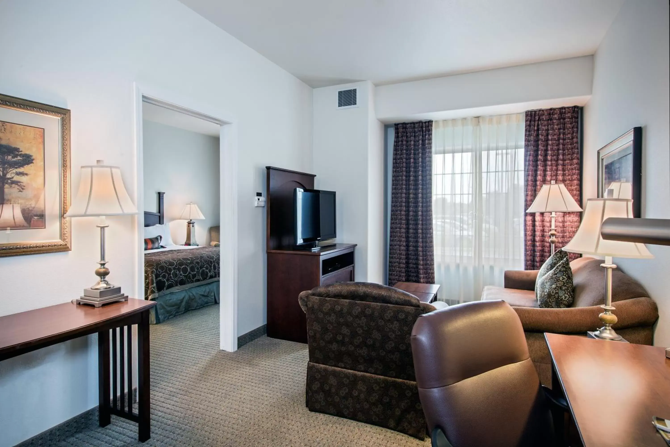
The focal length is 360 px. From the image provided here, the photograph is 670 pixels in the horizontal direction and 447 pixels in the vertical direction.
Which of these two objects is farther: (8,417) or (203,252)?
(203,252)

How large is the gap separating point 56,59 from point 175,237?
4756mm

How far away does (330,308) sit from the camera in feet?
6.84

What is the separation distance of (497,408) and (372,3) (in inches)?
108

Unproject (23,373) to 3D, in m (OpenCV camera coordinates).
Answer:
(-1.60, 0.77, 1.85)

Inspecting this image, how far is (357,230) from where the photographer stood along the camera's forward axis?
14.5ft

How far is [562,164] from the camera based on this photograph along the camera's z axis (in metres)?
4.10

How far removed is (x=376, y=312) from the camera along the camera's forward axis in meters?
1.97

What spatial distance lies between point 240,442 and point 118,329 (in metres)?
1.11

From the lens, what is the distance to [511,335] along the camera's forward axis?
137 centimetres

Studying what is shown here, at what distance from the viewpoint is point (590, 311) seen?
6.73 feet

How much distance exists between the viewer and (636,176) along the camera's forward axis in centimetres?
238

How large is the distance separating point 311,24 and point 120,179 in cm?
200

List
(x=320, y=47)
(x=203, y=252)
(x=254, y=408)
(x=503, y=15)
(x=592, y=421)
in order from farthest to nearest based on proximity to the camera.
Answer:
(x=203, y=252), (x=320, y=47), (x=503, y=15), (x=254, y=408), (x=592, y=421)

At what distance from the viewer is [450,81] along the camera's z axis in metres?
4.20

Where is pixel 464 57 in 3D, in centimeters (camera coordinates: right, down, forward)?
(132, -169, 369)

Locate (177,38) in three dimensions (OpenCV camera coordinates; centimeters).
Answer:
(-119, -140, 273)

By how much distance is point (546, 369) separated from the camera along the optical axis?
84.5 inches

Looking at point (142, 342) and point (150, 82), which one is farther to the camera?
point (150, 82)

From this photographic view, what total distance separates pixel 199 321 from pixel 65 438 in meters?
2.16

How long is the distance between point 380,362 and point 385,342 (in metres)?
0.14

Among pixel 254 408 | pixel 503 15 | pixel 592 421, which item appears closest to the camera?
pixel 592 421

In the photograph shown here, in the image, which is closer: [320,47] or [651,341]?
[651,341]
